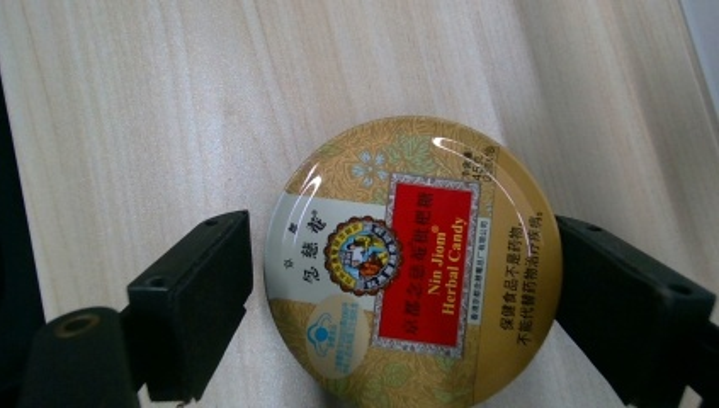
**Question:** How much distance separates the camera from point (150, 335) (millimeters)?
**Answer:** 62 millimeters

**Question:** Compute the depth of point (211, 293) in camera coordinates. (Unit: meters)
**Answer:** 0.073 meters

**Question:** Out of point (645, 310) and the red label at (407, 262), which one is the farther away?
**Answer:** the red label at (407, 262)

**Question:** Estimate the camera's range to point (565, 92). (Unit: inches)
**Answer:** 4.4 inches

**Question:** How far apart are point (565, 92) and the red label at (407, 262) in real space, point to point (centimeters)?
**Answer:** 7.4 centimeters

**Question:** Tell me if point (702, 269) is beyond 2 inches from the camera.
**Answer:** yes

